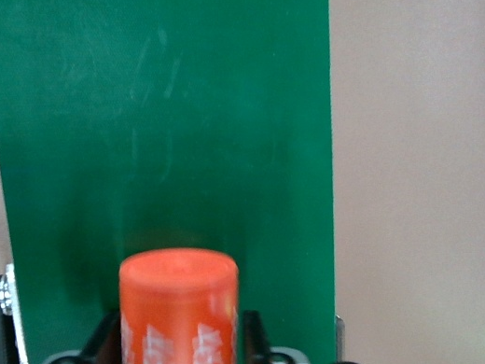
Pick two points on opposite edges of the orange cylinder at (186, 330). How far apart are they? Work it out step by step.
True size ~ 4.1 cm
Endpoints: (122, 330), (235, 330)
Size in the image = 235 - 122 = 113 px
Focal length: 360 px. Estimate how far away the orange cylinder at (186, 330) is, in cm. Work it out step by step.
Depth = focal length * true size / size in the image = 360 * 4.1 / 113 = 13.1 cm
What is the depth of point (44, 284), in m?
0.149
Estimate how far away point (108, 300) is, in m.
0.155
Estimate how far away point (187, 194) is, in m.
0.159
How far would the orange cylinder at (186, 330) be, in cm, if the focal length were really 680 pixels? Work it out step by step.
Depth = focal length * true size / size in the image = 680 * 4.1 / 113 = 24.7 cm
